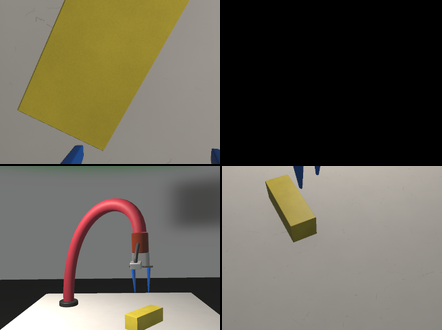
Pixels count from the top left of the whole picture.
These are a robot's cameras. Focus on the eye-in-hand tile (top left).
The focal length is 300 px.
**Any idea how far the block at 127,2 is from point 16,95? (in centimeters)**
Approximately 12.9 cm.

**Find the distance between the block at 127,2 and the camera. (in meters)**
Approximately 0.152 m.

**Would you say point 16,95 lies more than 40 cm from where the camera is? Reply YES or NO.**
NO.

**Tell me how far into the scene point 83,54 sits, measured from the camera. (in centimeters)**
Approximately 16.5 cm.

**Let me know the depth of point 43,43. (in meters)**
Approximately 0.223 m.

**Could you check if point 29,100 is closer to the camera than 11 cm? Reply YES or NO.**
NO.

